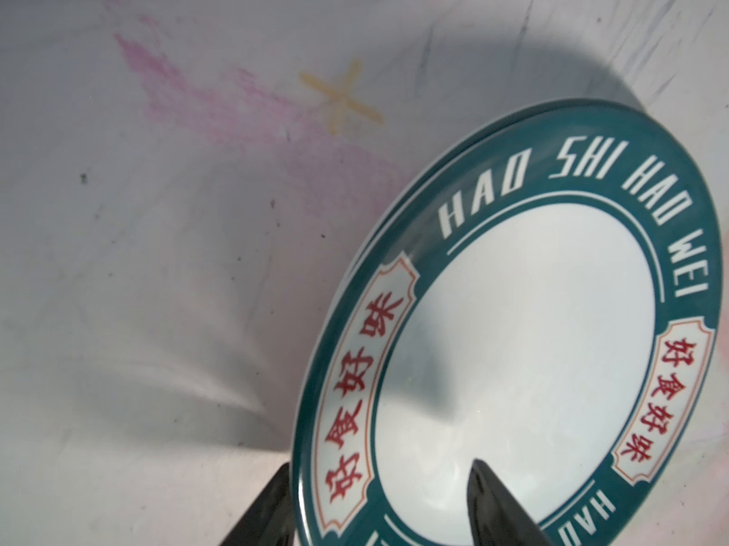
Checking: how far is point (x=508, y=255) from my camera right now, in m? It's about 0.103 m away.
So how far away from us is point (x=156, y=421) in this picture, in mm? Around 88 mm.
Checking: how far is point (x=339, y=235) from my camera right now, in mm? Roughly 94 mm.
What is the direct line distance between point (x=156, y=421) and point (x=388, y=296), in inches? ~2.9 in
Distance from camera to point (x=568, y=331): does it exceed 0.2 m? No
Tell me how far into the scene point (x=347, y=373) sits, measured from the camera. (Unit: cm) The camera is 8.2 cm from point (x=347, y=373).
